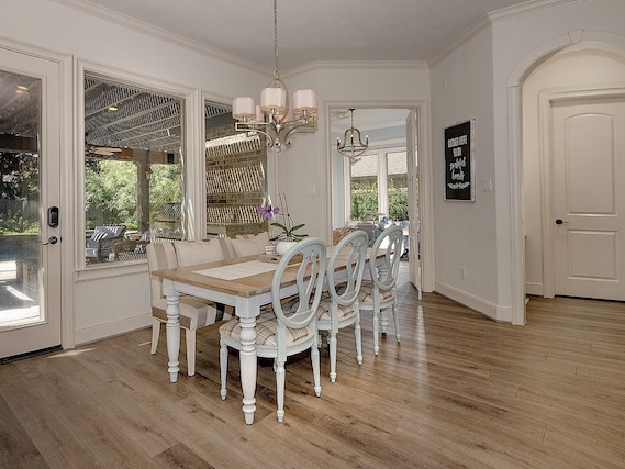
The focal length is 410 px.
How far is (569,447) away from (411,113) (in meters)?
4.05

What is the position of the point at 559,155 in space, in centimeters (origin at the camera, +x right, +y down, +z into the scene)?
(269, -86, 449)

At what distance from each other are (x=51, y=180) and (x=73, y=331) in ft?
3.80

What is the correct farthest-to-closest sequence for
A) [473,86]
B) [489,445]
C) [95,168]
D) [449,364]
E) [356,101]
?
[356,101] > [473,86] > [95,168] > [449,364] > [489,445]

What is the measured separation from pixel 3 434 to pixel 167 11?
3.14 m

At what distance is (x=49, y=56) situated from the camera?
2.96m

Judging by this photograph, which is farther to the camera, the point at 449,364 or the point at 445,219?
the point at 445,219

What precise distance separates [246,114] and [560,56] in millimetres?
3357

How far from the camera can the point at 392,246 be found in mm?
3272

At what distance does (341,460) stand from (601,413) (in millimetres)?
1370

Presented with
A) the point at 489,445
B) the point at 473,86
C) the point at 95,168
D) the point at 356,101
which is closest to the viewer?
the point at 489,445

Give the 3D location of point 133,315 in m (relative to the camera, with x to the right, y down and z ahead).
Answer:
(-1.57, 0.71, 3.52)

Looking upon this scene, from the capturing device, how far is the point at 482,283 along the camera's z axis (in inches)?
155

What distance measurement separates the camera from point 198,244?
3.06 meters

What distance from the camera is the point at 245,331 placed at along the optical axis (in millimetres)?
1980

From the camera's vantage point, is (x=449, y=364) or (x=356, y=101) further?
(x=356, y=101)

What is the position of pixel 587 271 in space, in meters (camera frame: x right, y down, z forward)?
(2.96, 0.40, 4.46)

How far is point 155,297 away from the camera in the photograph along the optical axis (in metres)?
2.89

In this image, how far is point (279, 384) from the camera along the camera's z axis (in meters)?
2.01

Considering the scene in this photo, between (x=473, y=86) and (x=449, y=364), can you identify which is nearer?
(x=449, y=364)

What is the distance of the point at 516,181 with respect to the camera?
11.7ft

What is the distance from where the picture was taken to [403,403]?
2.18m

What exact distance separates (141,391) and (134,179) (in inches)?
78.8
